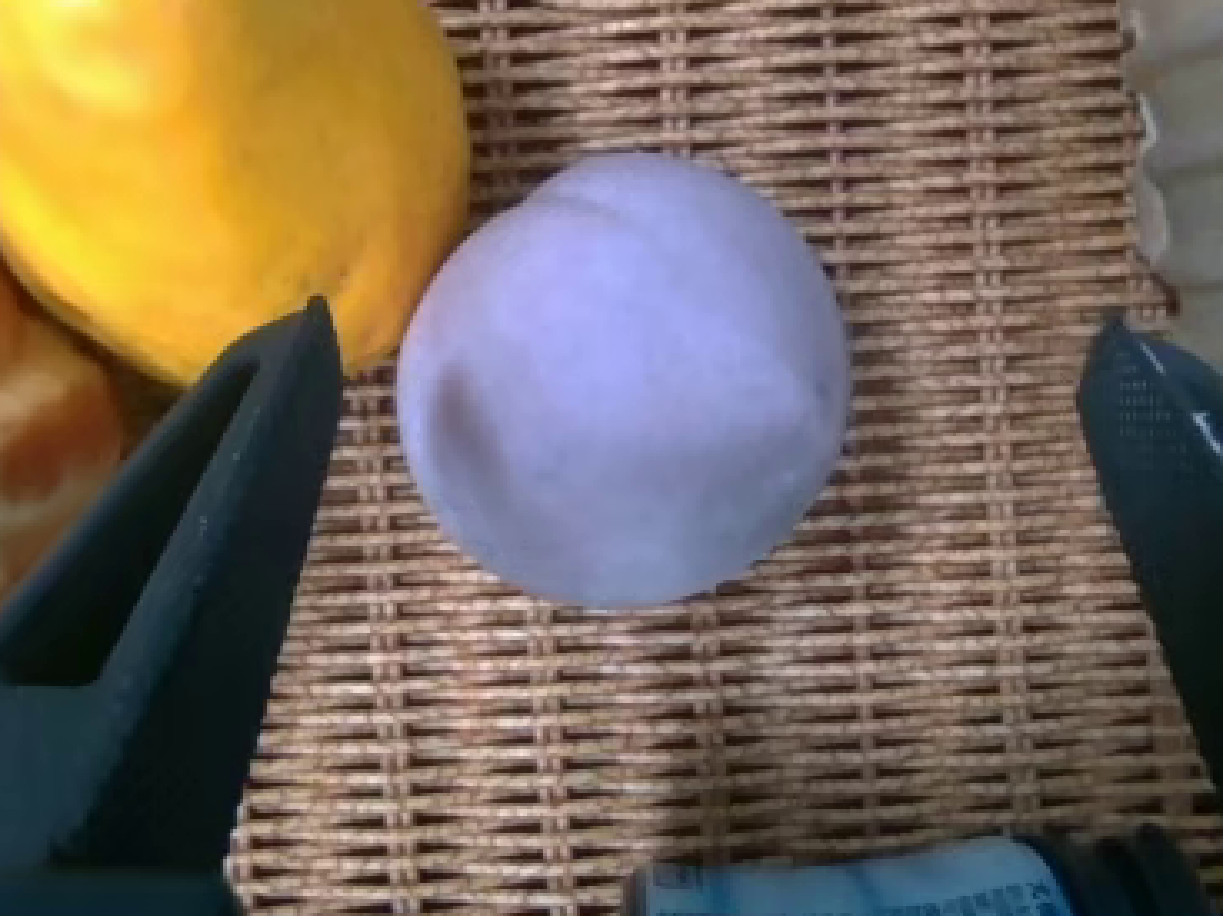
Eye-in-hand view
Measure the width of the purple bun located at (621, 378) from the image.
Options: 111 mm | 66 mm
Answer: 66 mm
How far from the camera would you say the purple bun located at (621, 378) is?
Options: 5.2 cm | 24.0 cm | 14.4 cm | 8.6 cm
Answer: 14.4 cm
